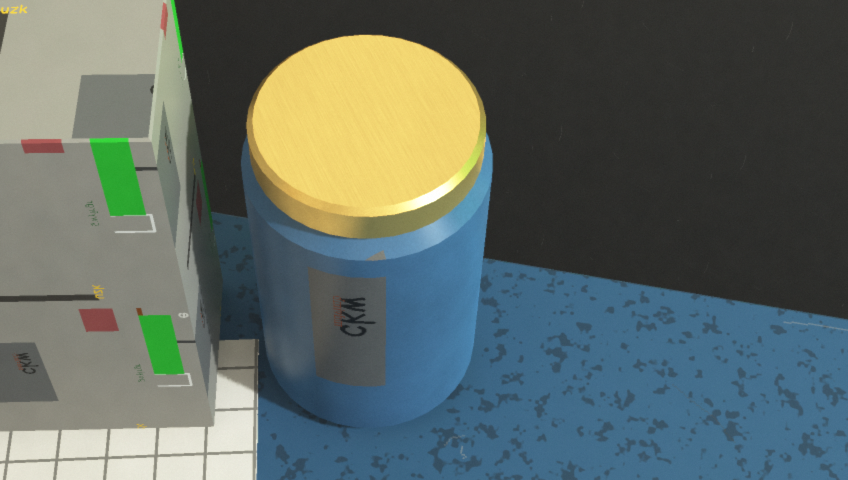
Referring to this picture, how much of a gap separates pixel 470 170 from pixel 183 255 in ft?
0.313

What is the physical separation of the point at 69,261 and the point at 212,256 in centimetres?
9.8

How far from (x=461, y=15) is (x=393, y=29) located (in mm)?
45

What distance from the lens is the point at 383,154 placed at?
15.69 inches

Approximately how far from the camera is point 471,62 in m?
0.802

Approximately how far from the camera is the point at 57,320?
42.6cm

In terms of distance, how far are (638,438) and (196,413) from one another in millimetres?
165

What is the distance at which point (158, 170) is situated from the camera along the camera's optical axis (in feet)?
1.206

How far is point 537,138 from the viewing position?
0.847m

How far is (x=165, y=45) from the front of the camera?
38.4 cm

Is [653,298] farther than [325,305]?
Yes

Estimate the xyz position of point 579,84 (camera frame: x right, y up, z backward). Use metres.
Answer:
(0.095, 0.095, -0.800)

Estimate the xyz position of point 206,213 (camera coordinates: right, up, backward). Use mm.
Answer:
(-79, 10, -477)

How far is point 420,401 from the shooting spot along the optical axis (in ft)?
1.581

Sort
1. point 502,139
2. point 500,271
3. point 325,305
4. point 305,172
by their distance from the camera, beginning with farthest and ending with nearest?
point 502,139
point 500,271
point 325,305
point 305,172

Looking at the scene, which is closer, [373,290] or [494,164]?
[373,290]

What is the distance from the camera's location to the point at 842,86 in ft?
2.496
